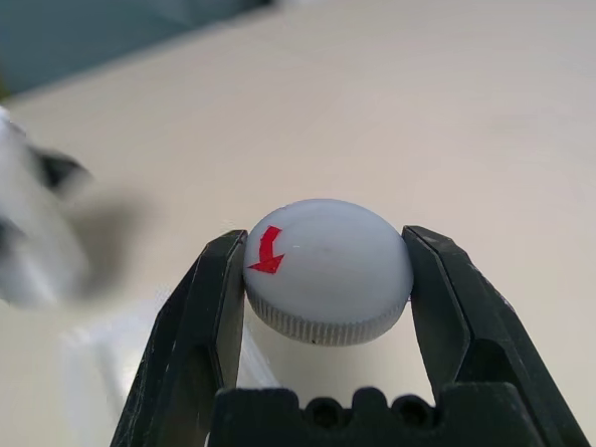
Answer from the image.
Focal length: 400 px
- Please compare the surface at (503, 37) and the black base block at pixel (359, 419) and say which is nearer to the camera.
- Should be the black base block at pixel (359, 419).
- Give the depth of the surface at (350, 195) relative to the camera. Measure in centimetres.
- 37 centimetres, roughly.
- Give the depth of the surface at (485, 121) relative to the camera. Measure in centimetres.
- The depth is 44 centimetres.
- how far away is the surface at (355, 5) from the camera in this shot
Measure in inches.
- The surface at (355, 5) sits about 33 inches away.
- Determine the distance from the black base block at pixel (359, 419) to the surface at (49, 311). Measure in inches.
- Roughly 13 inches.
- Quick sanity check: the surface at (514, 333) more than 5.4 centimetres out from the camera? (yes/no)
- Yes
